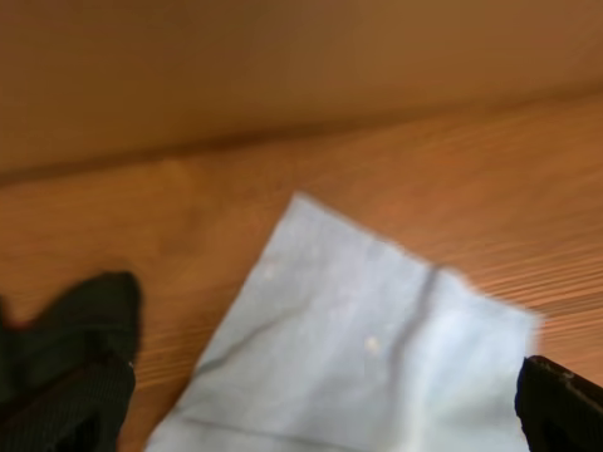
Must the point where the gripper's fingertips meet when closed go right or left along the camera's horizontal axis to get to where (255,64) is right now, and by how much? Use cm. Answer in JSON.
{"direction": "left", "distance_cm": 3.0}

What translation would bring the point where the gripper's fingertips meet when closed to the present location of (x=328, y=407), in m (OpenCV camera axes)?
(0.013, 0.087, 0.175)

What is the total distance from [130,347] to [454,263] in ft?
0.776

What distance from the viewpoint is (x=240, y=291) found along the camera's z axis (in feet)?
0.979

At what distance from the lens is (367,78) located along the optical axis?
258 millimetres

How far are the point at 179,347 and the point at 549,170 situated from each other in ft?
1.026

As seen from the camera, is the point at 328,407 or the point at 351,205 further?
the point at 351,205

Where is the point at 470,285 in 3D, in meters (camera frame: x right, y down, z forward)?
(0.123, 0.043, 0.289)

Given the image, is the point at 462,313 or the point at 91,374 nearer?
the point at 91,374

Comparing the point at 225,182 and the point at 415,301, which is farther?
the point at 225,182

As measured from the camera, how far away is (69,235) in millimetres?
321

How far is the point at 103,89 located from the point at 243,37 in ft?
0.283

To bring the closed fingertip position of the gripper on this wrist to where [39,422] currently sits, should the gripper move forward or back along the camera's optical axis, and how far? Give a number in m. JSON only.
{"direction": "back", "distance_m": 0.027}

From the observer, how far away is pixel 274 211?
31.7cm

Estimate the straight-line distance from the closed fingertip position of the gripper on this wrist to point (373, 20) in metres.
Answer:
0.182

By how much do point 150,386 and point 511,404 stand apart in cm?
24.4

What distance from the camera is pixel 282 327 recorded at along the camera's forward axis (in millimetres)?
289

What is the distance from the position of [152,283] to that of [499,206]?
10.55 inches

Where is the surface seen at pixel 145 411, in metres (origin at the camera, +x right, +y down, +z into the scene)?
(-0.104, 0.124, 0.277)

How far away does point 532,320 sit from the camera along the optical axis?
10.97 inches

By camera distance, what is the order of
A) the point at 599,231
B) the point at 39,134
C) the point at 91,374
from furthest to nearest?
the point at 599,231 > the point at 39,134 > the point at 91,374

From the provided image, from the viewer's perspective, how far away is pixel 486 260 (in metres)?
0.294

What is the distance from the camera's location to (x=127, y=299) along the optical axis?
294 mm

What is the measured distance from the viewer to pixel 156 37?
0.648ft

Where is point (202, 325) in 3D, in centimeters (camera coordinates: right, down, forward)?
(-6.9, 7.1, 29.2)

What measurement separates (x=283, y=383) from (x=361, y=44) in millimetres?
219

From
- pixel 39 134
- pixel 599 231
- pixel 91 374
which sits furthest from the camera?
pixel 599 231
